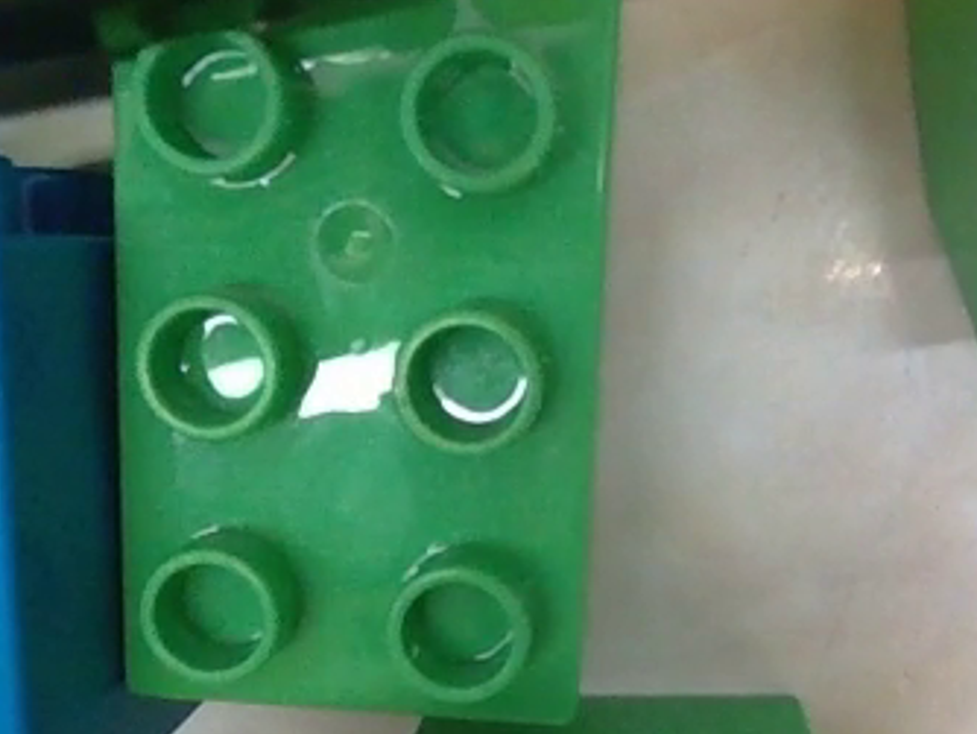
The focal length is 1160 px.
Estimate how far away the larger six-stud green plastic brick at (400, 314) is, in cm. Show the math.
True size ≈ 3.1 cm
Edges: (118, 299), (599, 325)
Apparent size = sqrt((599 - 118)^2 + (325 - 299)^2) = 482 px
Distance = focal length * true size / apparent size = 1160 * 3.1 / 482 = 7.5 cm
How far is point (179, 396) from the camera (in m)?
0.072
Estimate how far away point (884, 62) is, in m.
0.088
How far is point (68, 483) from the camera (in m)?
0.071
